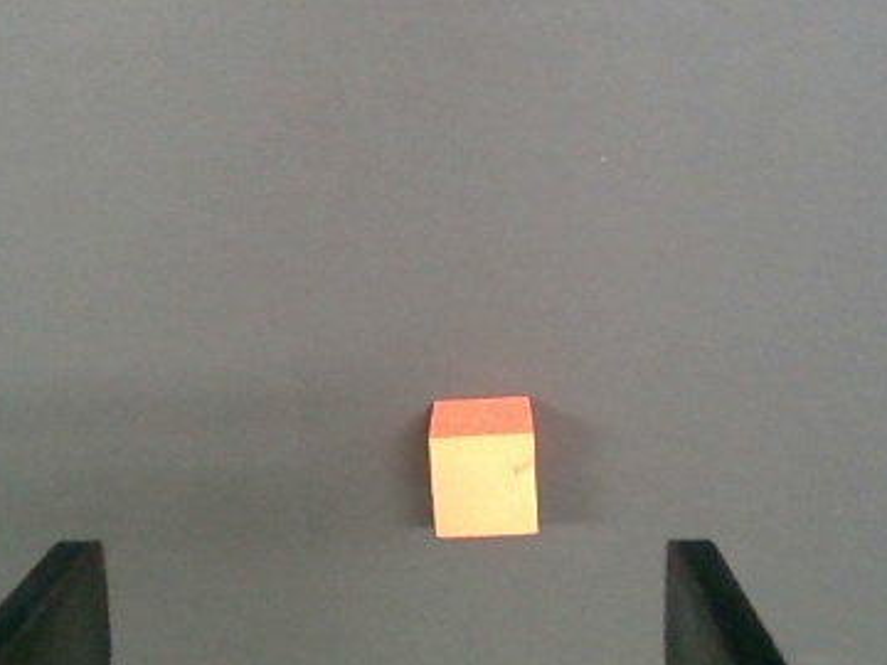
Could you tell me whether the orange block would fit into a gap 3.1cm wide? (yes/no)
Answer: No
